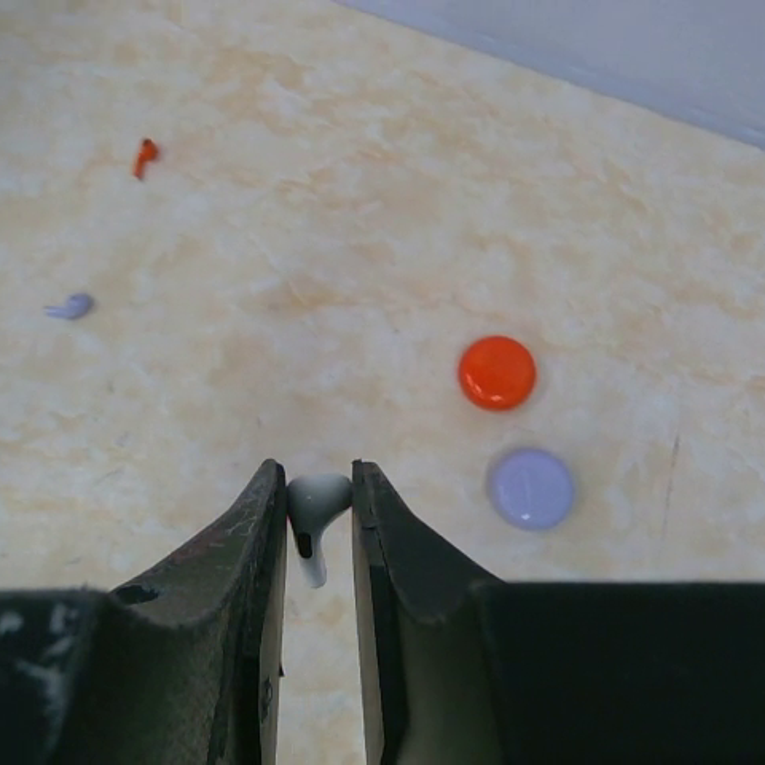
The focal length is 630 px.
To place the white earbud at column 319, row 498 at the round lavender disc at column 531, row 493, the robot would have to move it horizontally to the right in the image.
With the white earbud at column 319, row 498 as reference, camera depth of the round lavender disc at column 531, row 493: farther.
